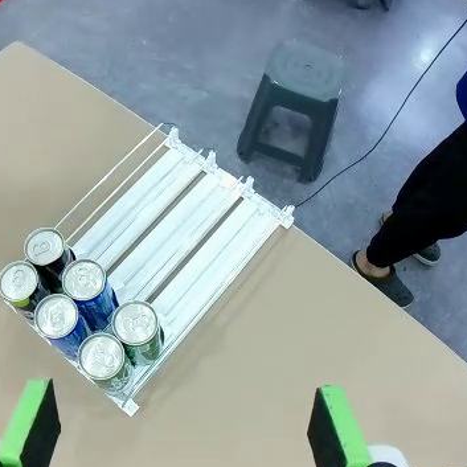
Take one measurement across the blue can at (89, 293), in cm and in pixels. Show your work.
Actual size ~ 4.2 cm
Opposite edges: (77, 302), (107, 281)
Size in pixels = sqrt((107 - 77)**2 + (302 - 281)**2) = 37 px
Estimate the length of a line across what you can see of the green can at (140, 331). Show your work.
Actual size ~ 4.7 cm
Opposite edges: (121, 343), (158, 321)
Size in pixels = sqrt((158 - 121)**2 + (343 - 321)**2) = 43 px
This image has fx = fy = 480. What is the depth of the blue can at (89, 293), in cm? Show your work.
Distance = focal length * actual size / size in pixels = 480 * 4.2 / 37 = 54.5 cm
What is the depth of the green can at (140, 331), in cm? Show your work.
Distance = focal length * actual size / size in pixels = 480 * 4.7 / 43 = 52.5 cm
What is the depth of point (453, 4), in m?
2.258
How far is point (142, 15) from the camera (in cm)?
211.1
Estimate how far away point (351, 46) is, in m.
2.048
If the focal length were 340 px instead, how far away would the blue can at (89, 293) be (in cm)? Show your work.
Distance = focal length * actual size / size in pixels = 340 * 4.2 / 37 = 38.6 cm
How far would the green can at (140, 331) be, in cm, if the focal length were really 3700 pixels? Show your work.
Distance = focal length * actual size / size in pixels = 3700 * 4.7 / 43 = 404.4 cm
